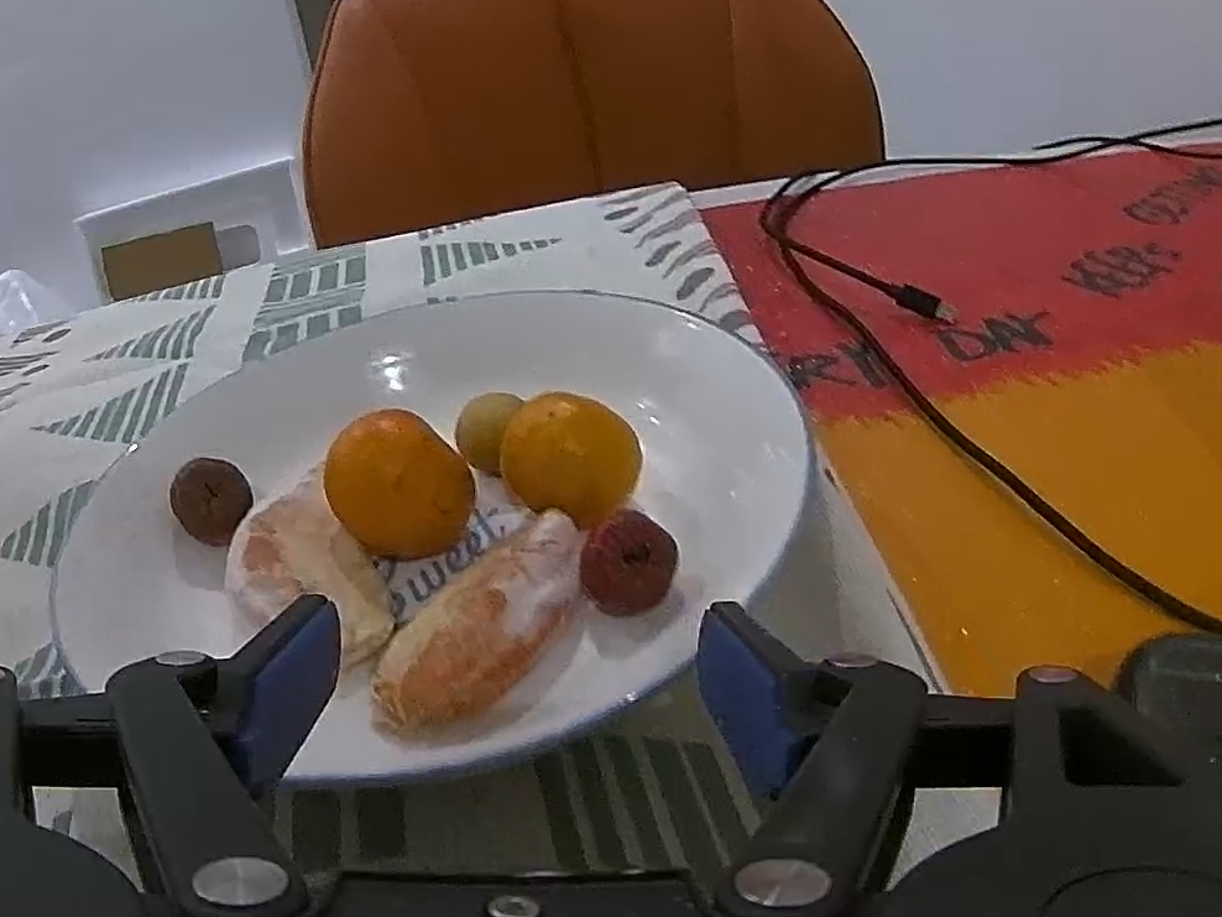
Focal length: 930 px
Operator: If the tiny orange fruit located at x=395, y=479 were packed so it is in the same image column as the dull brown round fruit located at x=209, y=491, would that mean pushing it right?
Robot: No.
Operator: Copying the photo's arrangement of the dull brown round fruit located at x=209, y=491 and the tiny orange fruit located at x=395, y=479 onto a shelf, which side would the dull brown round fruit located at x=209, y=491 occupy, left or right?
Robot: Left.
